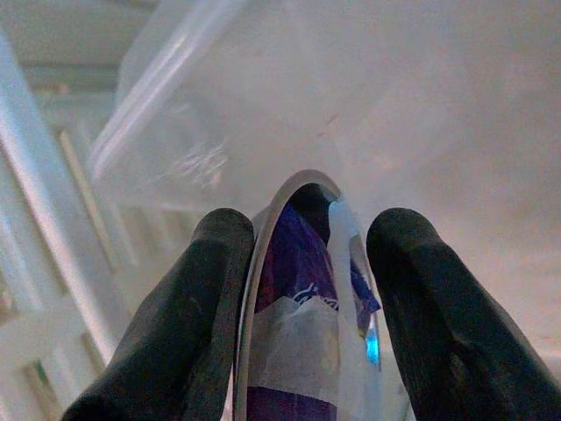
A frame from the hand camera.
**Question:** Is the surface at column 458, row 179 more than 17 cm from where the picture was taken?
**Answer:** Yes.

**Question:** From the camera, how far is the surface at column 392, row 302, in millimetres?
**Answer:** 85 mm.

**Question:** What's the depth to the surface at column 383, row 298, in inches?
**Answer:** 3.7 in.

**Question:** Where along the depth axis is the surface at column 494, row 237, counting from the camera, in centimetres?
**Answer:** 26.6 cm.

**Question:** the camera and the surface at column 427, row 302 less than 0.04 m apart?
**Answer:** No.

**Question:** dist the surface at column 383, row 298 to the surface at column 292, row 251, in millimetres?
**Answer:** 29 mm.

